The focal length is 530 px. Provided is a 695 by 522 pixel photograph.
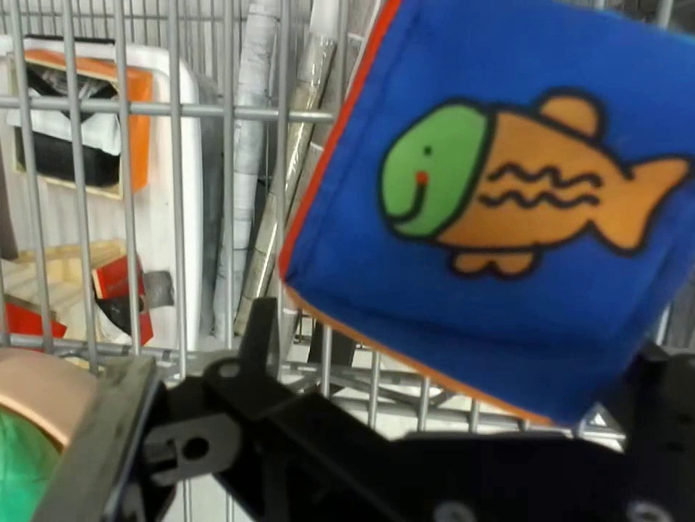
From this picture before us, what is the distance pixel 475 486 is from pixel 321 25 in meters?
0.73

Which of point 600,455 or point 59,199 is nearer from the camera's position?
point 600,455

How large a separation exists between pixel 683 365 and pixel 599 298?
0.02 metres

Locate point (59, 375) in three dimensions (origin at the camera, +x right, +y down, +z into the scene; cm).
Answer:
(-10.3, 4.1, 18.7)

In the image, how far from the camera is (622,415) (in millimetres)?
133

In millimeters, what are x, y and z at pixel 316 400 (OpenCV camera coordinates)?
(-6, 25, 95)

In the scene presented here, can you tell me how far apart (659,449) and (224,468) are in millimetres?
82

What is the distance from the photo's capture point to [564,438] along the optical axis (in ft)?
0.32

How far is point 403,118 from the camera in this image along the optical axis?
4.76 inches

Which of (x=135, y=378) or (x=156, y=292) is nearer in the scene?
(x=135, y=378)

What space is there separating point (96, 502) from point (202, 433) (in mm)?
36

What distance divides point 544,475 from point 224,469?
6.4 cm

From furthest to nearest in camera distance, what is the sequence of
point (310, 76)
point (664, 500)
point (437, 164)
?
point (310, 76)
point (437, 164)
point (664, 500)

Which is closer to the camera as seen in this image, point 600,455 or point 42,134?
point 600,455

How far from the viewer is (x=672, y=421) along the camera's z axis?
0.09m

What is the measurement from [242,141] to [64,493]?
676 mm

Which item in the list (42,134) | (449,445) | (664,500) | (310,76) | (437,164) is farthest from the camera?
(310,76)

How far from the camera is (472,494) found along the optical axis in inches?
2.92

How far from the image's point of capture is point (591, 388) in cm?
12.7

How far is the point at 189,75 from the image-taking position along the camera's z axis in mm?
581

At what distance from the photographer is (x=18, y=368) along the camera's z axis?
17.9 cm

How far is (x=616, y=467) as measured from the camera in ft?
0.26

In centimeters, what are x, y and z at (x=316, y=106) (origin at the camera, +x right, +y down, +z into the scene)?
(-4.3, -20.9, 71.8)
